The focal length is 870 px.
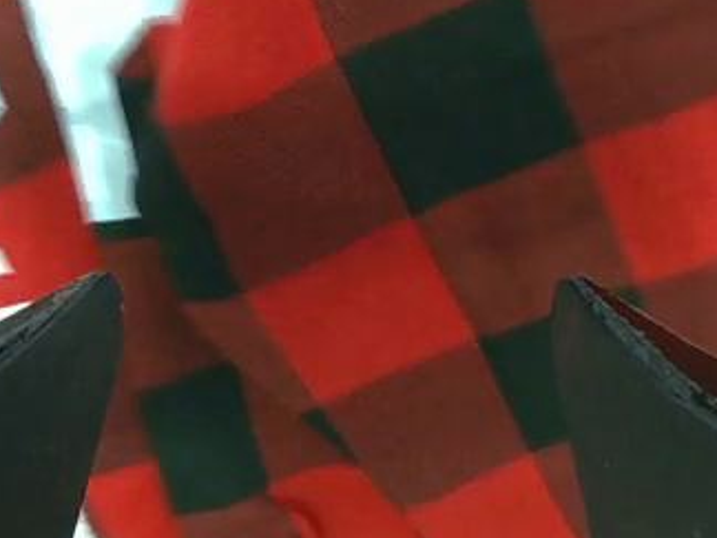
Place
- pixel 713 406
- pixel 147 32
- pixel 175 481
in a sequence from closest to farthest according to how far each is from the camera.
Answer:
pixel 713 406
pixel 147 32
pixel 175 481

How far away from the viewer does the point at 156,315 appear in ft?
0.662

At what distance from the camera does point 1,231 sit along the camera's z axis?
198 mm

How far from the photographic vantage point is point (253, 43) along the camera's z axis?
17.7cm

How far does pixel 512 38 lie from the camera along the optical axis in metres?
0.181

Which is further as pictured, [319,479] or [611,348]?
[319,479]

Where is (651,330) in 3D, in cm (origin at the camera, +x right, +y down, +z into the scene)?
(3.8, 0.8, 11.4)

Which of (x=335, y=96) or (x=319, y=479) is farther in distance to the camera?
(x=319, y=479)

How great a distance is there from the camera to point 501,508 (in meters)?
0.225

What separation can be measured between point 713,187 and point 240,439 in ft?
0.418

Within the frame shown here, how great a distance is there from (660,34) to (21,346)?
5.73 inches

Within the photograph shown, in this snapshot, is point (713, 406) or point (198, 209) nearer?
point (713, 406)

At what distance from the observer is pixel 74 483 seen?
13.0 centimetres

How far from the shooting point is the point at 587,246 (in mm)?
194

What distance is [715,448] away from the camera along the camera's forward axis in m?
0.081

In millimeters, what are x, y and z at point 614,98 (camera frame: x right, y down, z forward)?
(56, -37, 188)

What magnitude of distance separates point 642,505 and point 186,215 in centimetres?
11.3

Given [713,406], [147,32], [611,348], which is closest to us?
[713,406]

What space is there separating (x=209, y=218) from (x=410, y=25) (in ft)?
0.195

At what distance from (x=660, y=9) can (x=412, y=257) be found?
0.250 feet

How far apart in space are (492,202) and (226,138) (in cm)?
6.0

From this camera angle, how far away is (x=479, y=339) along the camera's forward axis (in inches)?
7.96

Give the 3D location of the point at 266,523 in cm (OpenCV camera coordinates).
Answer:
(-2.3, 6.5, 23.0)
